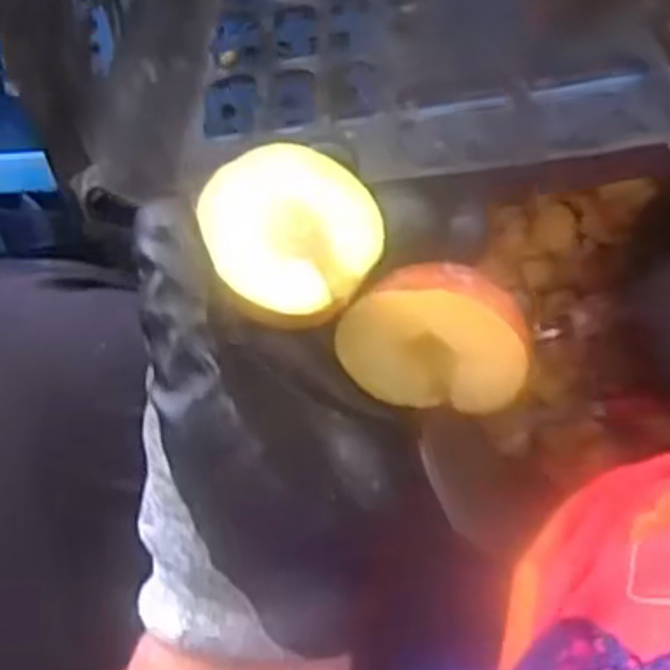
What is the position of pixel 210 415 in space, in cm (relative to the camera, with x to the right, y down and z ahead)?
(-3.2, 2.0, 26.4)

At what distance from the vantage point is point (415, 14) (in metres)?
0.452

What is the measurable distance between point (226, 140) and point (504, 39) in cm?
12.8

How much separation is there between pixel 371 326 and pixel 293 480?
0.163 feet

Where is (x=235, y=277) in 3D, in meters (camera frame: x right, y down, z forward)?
(-0.027, -0.016, 0.269)

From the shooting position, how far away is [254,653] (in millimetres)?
278

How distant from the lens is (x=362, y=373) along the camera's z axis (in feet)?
1.018

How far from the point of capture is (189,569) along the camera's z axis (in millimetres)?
276

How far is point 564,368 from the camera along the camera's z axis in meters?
0.661

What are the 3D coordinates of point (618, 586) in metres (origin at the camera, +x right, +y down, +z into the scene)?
(0.099, 0.087, 0.377)

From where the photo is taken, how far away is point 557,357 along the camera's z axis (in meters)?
0.663

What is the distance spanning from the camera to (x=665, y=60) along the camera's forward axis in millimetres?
392

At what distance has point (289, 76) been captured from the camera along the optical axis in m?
0.426

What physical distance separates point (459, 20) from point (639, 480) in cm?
21.7

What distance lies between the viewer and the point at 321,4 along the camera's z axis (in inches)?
18.38
